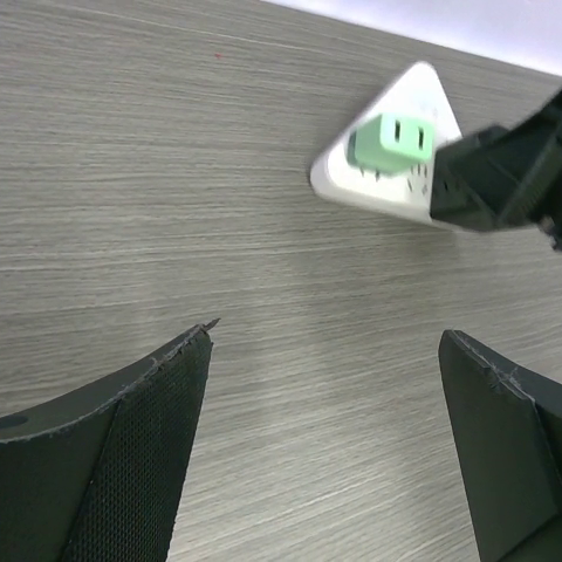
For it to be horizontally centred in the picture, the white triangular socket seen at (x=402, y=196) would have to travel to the left.
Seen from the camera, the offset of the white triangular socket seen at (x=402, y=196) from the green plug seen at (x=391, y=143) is 1 centimeter to the right, 2 centimeters down and 5 centimeters forward.
